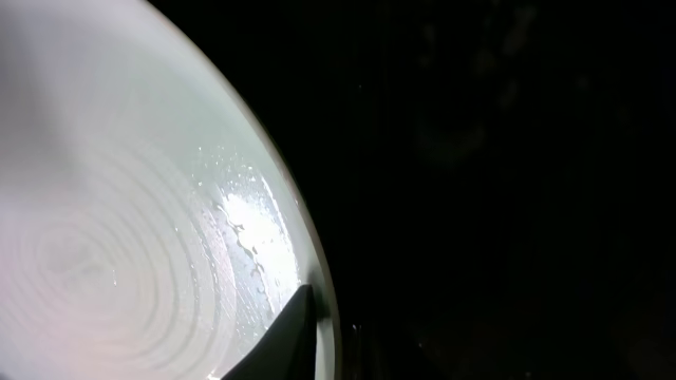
depth order the point at [82, 347] vs the point at [107, 39] - farther:
The point at [82, 347].
front-most of the point at [116, 349], the point at [18, 43]:
The point at [18, 43].
line length the point at [85, 327] to the point at [107, 39]:
9.9 centimetres.
the point at [85, 327] range from camera:
12.1 centimetres.
the point at [258, 248] depth:
9.6 centimetres.
the point at [20, 163] depth (from camera):
10.6 centimetres.
